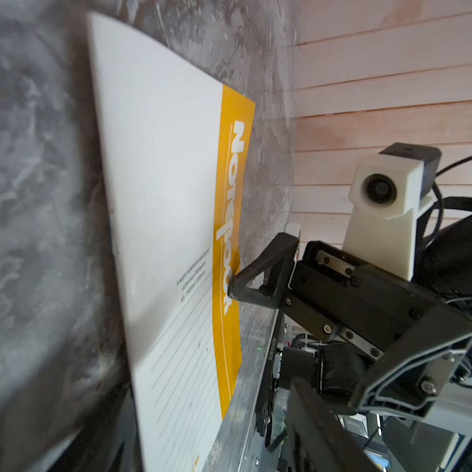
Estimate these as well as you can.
Pointing the fingers straight at the yellow-and-white cover at pixel (174, 122) calls for a shift of 0.014 metres to the left and 0.080 metres up.
Along where the gripper points, the separation between its tips and the yellow-and-white cover at pixel (174, 122) is 0.050 metres.
